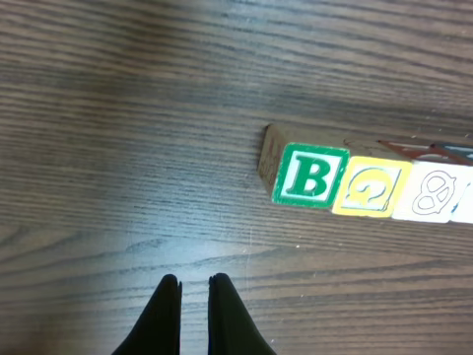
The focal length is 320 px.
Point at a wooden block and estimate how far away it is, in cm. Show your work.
Location: (304, 159)
Edges: (260, 162), (343, 172)
Size in the image = sqrt((343 - 260)^2 + (172 - 162)^2) = 84 px
True size: about 3.9 cm
Distance from the camera = focal length * true size / size in the image = 320 * 3.9 / 84 = 14.9 cm
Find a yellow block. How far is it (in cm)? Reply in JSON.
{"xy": [376, 177], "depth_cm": 14.4}
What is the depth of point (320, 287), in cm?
21.0
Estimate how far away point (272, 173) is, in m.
0.148
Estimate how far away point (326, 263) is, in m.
0.202
